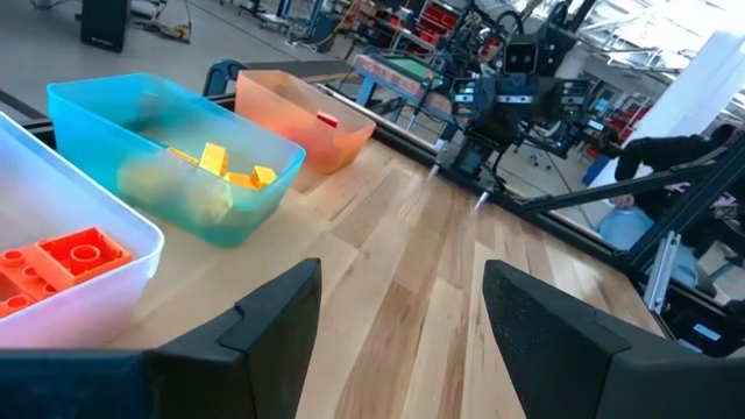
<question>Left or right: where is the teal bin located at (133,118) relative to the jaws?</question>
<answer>Left.</answer>
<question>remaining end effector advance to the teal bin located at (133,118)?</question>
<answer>29.9 cm.</answer>
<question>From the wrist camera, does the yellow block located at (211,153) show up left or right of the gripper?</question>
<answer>Left.</answer>
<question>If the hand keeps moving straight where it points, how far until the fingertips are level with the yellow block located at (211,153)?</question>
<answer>26.3 cm.</answer>
